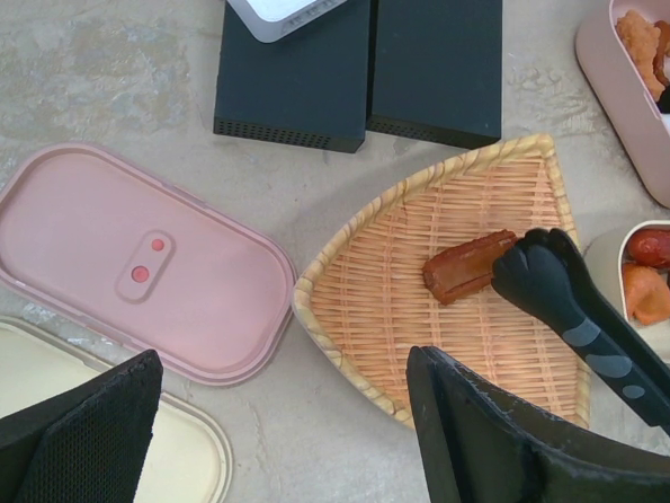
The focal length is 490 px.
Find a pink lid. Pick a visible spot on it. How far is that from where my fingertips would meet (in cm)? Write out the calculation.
Where the fingertips would meet: at (292, 354), depth ≈ 14.8 cm
Pink lid: at (109, 247), depth ≈ 29.6 cm
Ahead = object depth − fingertip depth = 29.6 − 14.8 = 14.8 cm
Right of the fingertips ≈ -12.0 cm
Down from the fingertips ≈ -4.1 cm
Total distance = √(ahead² + right² + down²) = √(14.8² + (-12.0)² + (-4.1)²) = 19.5 cm
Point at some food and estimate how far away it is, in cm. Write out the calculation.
Location: (458, 270)
Edges: (463, 244), (482, 288)
Apparent size = √((482 − 463)² + (288 − 244)²) = 48 px
Real size ≈ 3.3 cm
Distance = focal length × real size ÷ apparent size = 490 × 3.3 ÷ 48 = 33.7 cm
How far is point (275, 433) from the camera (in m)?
0.307
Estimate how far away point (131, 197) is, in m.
0.304
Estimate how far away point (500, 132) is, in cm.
34.9
